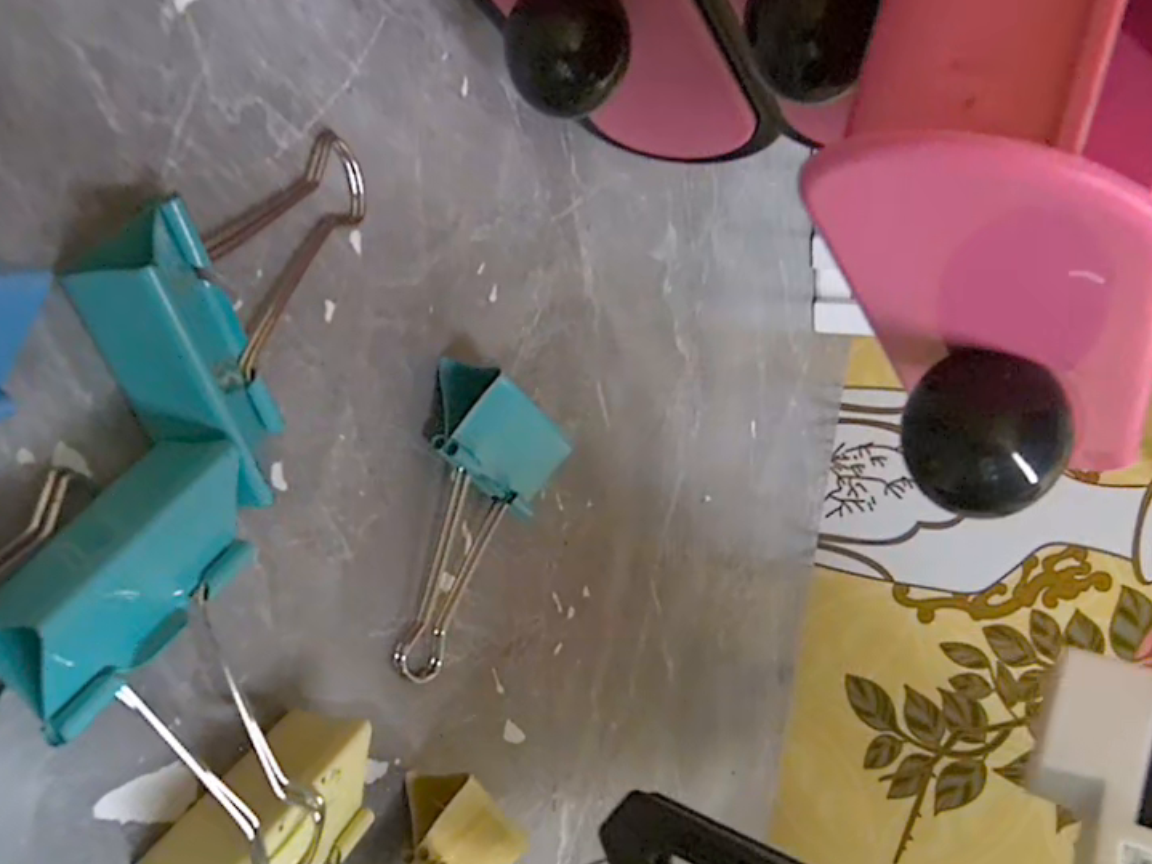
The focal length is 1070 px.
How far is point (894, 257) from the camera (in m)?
0.16
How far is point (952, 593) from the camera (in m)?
0.73
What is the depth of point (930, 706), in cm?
72.7
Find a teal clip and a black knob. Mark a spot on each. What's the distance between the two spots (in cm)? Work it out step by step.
Teal clip: at (82, 617), depth ≈ 16.7 cm
Black knob: at (990, 409), depth ≈ 19.4 cm
Offset across the image ≈ 15.7 cm
Depth offset = 19.4 - 16.7 = 2.7 cm
Distance = sqrt(offset across the image^2 + depth offset^2) = sqrt(15.7^2 + 2.7^2) = 15.9 cm
